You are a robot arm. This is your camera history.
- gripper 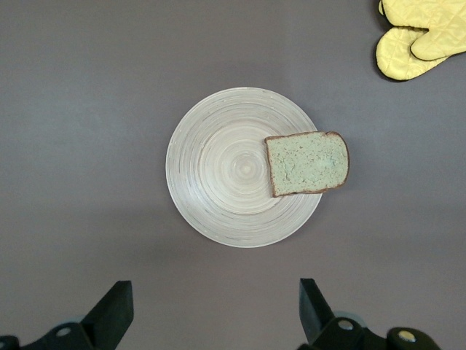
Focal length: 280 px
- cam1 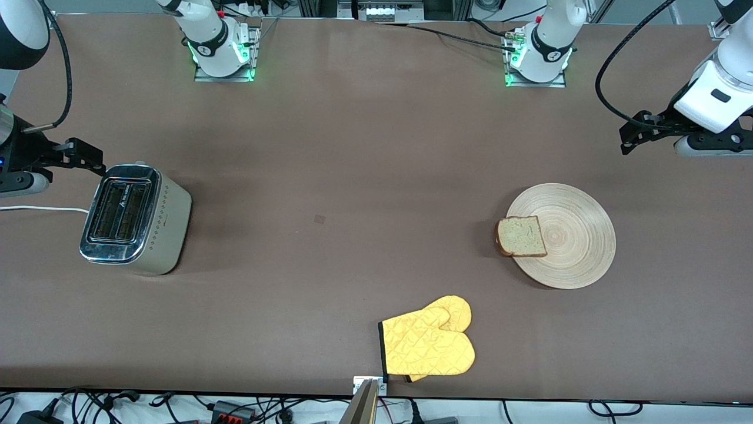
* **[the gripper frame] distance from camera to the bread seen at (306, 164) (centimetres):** 50.8
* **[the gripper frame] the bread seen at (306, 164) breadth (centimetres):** 13.9
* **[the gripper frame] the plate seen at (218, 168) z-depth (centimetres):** 55.9
